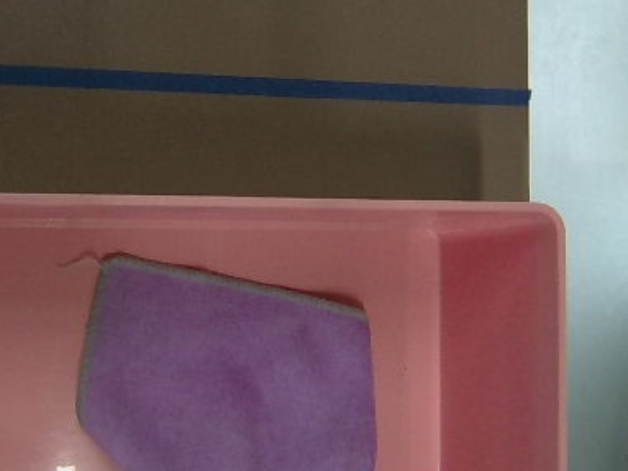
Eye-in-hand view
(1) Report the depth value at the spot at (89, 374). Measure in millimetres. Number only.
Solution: 385
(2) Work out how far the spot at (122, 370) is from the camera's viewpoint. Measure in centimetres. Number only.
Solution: 38.9
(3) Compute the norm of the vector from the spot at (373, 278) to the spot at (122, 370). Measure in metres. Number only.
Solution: 0.150
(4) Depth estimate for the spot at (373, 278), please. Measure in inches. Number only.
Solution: 17.3
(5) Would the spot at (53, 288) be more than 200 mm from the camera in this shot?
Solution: Yes.
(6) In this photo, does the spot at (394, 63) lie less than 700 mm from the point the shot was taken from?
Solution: Yes.
